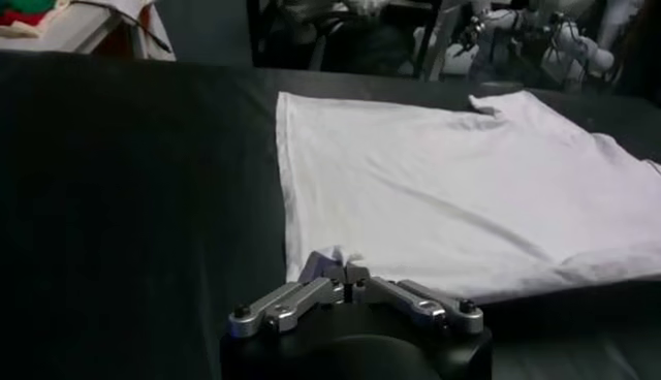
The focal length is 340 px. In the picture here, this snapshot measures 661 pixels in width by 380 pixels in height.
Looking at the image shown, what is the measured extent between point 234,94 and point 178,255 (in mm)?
294

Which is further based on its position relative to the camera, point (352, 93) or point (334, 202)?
point (352, 93)

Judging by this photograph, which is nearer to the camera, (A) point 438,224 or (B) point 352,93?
(A) point 438,224

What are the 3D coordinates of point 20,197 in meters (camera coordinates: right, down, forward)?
(-0.302, 0.007, 0.327)

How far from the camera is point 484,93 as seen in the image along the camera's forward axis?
644 mm

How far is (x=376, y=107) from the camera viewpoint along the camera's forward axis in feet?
1.78

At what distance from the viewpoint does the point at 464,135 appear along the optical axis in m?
0.52

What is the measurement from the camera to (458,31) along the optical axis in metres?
1.97

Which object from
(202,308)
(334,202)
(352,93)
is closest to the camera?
(202,308)

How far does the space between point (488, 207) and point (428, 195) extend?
72 mm

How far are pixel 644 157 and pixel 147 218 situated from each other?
0.73m

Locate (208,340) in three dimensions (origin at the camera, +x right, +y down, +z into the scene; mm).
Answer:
(-94, 114, 258)

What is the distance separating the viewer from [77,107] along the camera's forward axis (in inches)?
17.25

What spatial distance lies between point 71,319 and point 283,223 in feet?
0.61

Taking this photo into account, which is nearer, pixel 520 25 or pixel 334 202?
pixel 334 202

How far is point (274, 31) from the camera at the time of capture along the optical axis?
5.331ft

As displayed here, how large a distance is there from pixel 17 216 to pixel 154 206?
11.7 centimetres

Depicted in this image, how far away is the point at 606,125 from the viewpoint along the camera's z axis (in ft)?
2.03

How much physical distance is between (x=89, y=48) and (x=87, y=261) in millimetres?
572

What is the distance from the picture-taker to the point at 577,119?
2.031ft

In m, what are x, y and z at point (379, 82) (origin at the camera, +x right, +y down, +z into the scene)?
(0.088, -0.197, 0.615)

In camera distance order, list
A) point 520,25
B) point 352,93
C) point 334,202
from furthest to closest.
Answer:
point 520,25 > point 352,93 > point 334,202

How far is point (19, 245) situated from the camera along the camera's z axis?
0.29 metres
